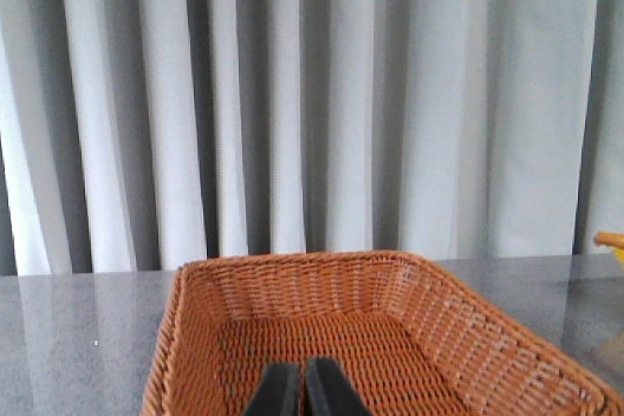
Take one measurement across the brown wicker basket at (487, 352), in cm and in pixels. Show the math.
True size ≈ 25.4 cm
Opposite edges: (156, 350), (621, 401)
Size in pixels = √((621 − 156)² + (401 − 350)²) = 468 px
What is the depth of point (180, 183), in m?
0.743
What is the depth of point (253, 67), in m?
0.732
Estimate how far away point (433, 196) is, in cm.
79.4
